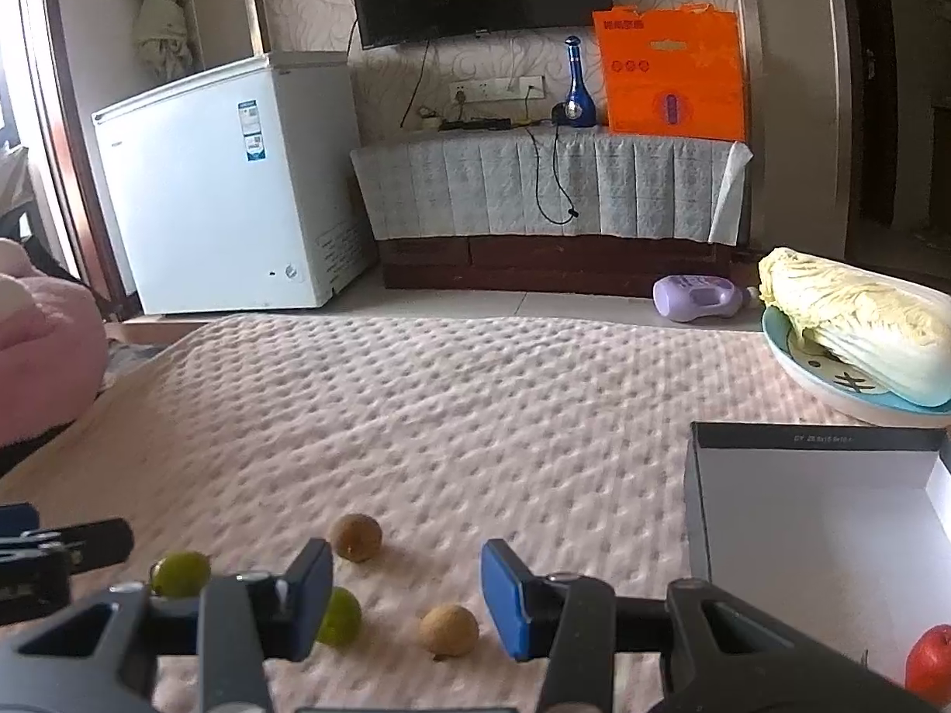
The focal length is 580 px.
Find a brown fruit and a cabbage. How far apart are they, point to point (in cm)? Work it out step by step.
Brown fruit: pixel (357, 535), depth ≈ 28.1 cm
Cabbage: pixel (871, 330), depth ≈ 30.5 cm
Offset in the image plane ≈ 37.2 cm
Depth offset = 30.5 - 28.1 = 2.4 cm
Straight-line distance = sqrt(offset in the image plane^2 + depth offset^2) = sqrt(37.2^2 + 2.4^2) = 37.3 cm
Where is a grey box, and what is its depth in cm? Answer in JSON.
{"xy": [817, 508], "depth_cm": 25.0}
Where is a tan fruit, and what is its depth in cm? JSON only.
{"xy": [450, 631], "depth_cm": 22.4}
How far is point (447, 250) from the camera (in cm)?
180.5
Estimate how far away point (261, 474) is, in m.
0.362
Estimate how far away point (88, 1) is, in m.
1.638
